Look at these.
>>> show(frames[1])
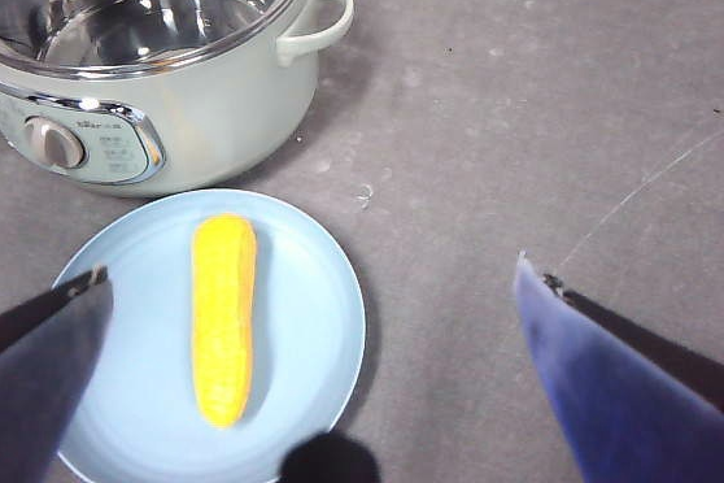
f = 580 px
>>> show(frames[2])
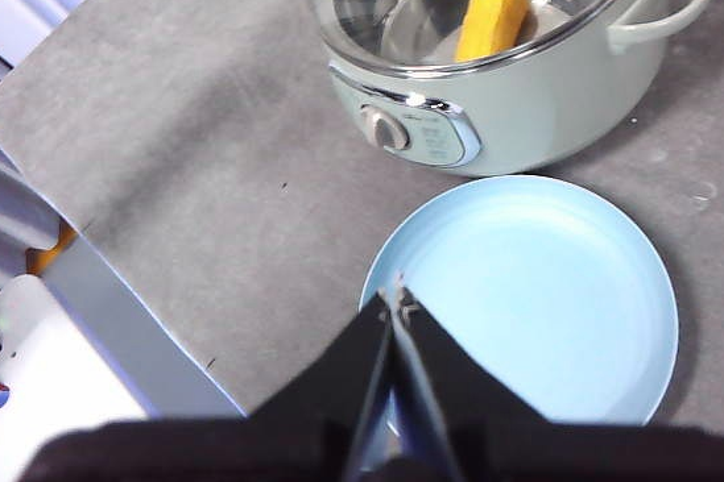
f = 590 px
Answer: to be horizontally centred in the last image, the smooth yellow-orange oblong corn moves left.
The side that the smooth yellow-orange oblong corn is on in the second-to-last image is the left.
